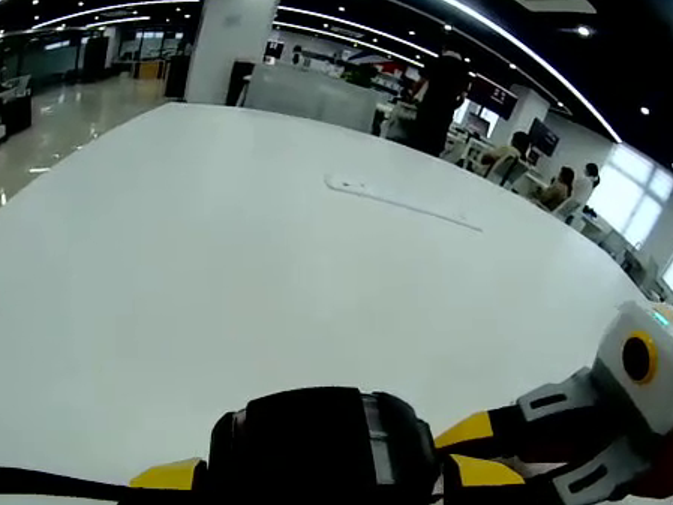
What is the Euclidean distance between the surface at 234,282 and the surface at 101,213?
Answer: 7.2 in
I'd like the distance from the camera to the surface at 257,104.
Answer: 38.8 in
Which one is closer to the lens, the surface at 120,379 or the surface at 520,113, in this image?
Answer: the surface at 120,379
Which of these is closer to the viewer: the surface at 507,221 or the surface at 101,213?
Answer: the surface at 101,213
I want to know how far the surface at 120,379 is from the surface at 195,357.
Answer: 2.0 in
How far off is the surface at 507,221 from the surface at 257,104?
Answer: 33.6 in
